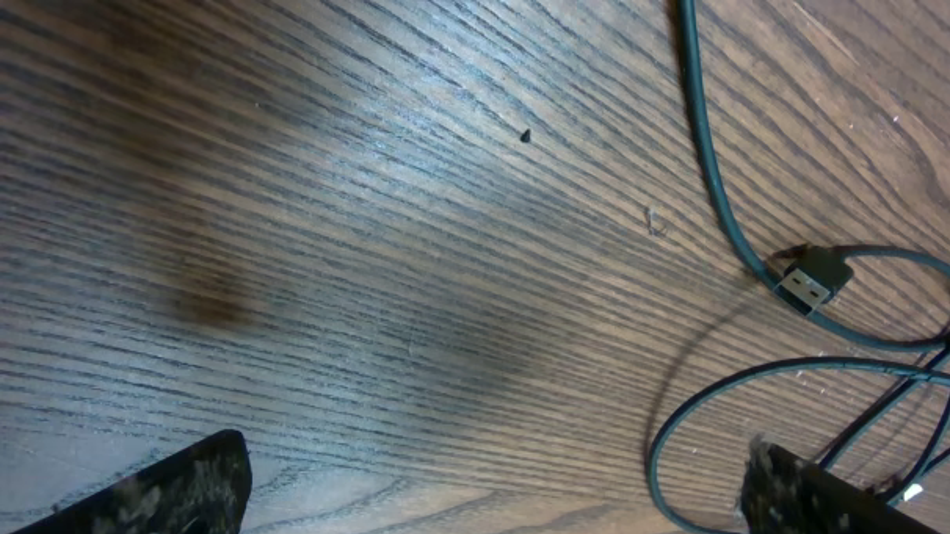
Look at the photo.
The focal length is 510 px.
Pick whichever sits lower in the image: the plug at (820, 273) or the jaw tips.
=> the jaw tips
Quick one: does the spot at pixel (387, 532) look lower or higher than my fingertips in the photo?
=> lower
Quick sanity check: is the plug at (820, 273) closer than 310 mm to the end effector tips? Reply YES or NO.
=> YES
